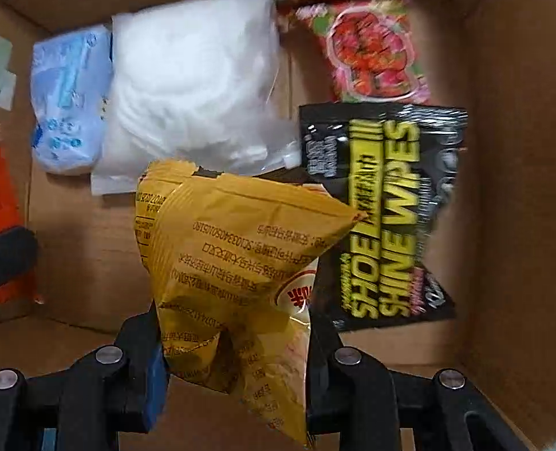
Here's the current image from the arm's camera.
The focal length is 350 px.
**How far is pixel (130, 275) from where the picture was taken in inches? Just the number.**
9.0

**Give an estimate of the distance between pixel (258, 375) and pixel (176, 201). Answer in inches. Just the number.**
1.9

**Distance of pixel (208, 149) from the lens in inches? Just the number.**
7.0

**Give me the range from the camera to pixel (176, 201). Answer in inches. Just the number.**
3.3

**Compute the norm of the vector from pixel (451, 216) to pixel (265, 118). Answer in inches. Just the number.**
5.0

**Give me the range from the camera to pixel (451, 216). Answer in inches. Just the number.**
8.0

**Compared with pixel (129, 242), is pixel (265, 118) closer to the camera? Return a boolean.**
True

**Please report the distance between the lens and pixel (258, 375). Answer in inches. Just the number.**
3.3

